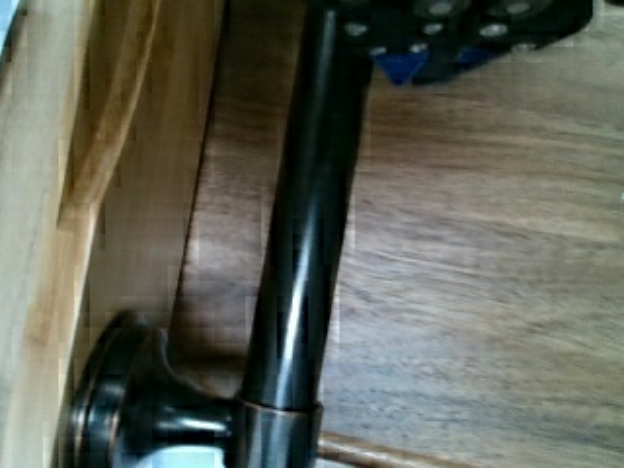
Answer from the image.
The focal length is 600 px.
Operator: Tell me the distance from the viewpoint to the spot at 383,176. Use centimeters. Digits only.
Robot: 23.6
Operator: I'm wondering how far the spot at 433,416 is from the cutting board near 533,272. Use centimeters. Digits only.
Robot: 6.7
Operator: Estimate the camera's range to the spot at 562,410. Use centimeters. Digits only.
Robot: 23.0
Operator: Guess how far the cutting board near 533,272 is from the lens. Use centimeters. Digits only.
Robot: 23.3
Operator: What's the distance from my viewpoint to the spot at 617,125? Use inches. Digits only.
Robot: 9.2
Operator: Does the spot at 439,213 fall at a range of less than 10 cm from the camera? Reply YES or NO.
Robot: NO
